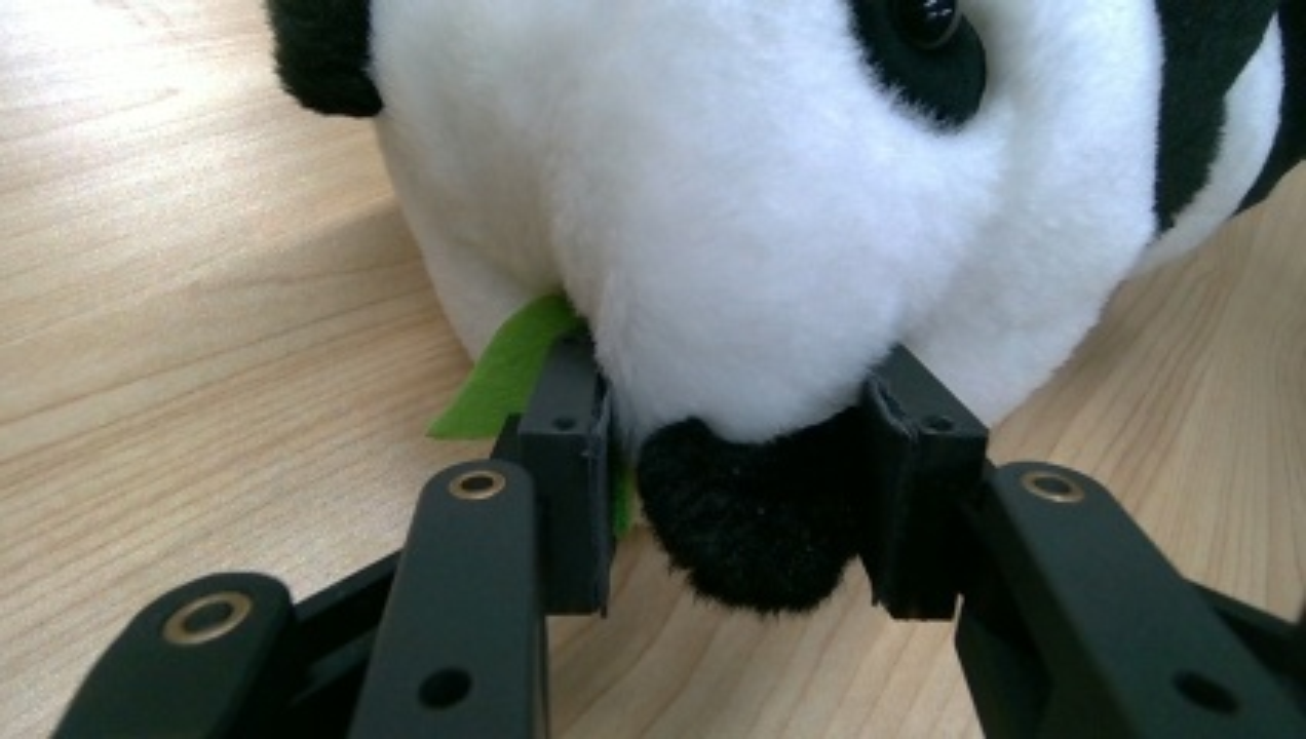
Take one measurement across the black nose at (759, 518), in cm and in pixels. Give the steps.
Real size ≈ 2.0 cm
Edge pixels: (754, 445), (767, 611)
Size in pixels = √((767 − 754)² + (611 − 445)²) = 167 px
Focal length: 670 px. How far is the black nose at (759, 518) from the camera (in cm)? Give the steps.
Distance from the camera = focal length × real size ÷ size in pixels = 670 × 2.0 ÷ 167 = 8.0 cm
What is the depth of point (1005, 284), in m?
0.088
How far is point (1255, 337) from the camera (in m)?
0.253
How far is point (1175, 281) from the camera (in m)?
0.258
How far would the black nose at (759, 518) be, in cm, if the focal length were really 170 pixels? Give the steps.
Distance from the camera = focal length × real size ÷ size in pixels = 170 × 2.0 ÷ 167 = 2.0 cm
